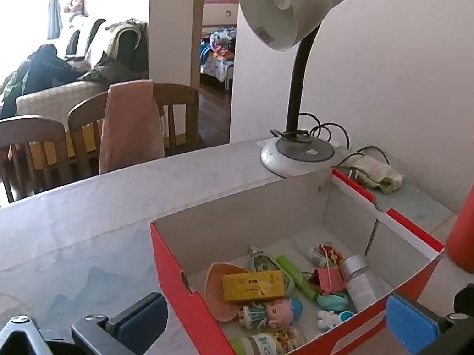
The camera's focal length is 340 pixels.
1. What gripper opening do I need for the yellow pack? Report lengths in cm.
3
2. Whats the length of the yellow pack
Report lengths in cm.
7
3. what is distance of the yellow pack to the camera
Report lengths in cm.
38
